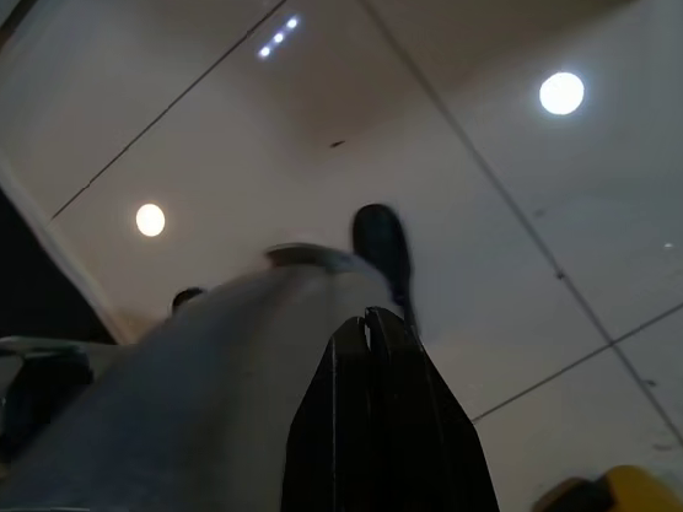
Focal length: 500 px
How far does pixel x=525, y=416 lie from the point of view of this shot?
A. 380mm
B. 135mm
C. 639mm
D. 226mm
C
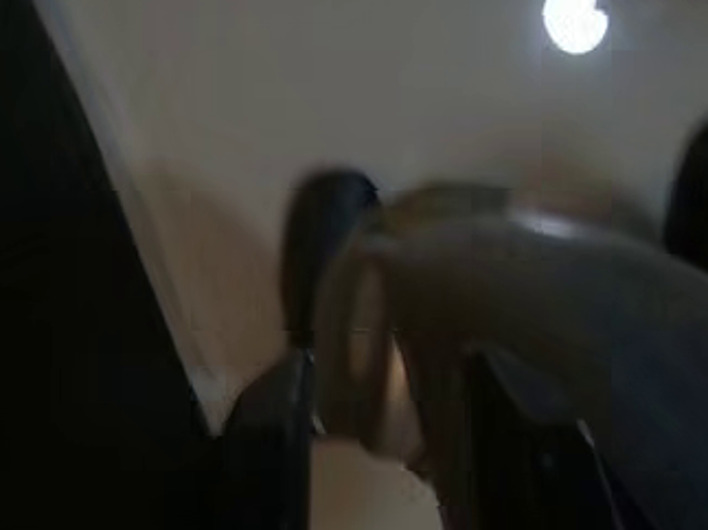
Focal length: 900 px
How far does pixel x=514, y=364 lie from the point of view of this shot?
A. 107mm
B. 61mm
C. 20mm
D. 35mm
A
